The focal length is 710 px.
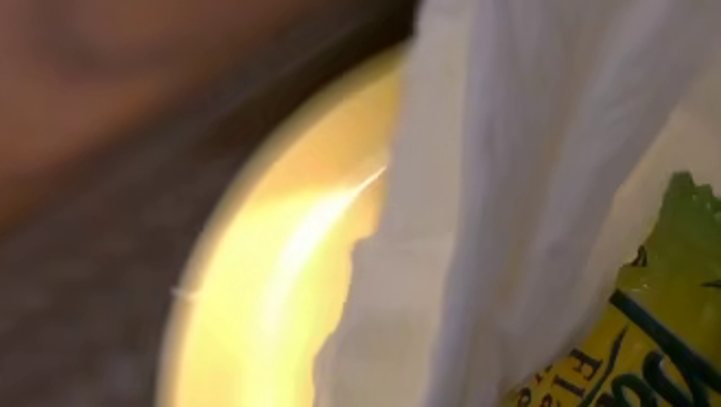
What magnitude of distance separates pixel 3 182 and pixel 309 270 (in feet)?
0.343

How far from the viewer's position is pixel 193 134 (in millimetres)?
192

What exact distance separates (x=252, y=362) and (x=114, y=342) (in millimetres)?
52

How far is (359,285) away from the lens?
16.4 cm

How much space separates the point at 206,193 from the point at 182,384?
0.159 ft

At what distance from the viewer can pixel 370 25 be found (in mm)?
174

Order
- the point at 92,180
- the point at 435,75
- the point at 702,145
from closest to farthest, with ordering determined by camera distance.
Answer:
the point at 702,145
the point at 435,75
the point at 92,180

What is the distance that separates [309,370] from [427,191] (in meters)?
0.052

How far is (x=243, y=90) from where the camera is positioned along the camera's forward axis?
0.613 feet

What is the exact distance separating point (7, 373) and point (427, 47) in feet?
0.508

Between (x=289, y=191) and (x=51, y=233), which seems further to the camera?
(x=51, y=233)

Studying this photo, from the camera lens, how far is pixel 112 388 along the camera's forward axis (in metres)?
0.203

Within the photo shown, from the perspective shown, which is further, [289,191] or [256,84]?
[256,84]

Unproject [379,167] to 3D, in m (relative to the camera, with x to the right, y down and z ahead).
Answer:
(0.005, -0.008, 0.161)

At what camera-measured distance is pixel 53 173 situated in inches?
8.36

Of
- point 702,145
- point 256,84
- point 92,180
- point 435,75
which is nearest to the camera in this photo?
point 702,145

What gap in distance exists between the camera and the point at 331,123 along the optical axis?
156 millimetres

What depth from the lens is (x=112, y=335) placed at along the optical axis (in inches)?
7.96

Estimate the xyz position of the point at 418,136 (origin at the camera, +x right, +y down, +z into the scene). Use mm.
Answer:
(13, -14, 157)

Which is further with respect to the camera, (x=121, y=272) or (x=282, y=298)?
(x=121, y=272)

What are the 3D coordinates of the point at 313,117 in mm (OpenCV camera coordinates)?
(-9, -18, 157)

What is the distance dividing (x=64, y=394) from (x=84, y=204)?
0.177ft

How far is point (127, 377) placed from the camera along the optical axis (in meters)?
0.200
